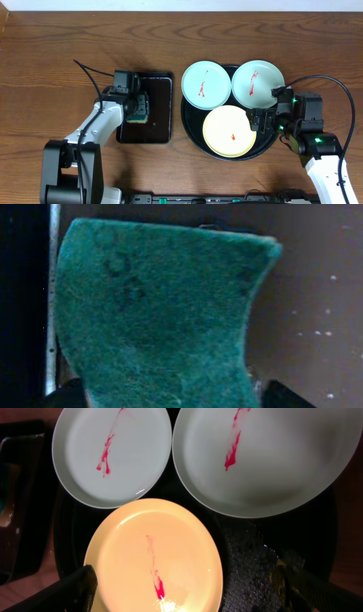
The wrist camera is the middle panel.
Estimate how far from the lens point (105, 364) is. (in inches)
Roughly 3.4 in.
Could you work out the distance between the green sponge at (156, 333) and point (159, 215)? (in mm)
About 49 mm.
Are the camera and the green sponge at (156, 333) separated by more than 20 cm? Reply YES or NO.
NO
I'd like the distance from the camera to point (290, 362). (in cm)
The camera is 12.0 cm from point (290, 362).
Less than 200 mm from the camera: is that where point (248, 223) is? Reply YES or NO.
YES
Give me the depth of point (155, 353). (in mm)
I'd say 87 mm.
